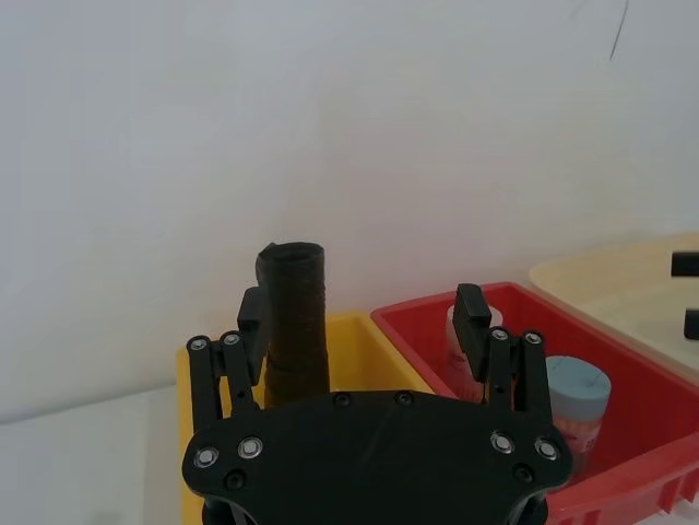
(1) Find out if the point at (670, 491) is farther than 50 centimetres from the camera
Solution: Nope
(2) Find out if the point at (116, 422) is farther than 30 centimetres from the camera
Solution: Yep
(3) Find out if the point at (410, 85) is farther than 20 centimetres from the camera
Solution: Yep
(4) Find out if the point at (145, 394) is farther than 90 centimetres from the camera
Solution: Nope
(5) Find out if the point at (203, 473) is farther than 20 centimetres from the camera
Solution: Nope
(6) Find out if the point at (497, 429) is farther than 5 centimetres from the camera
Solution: Yep
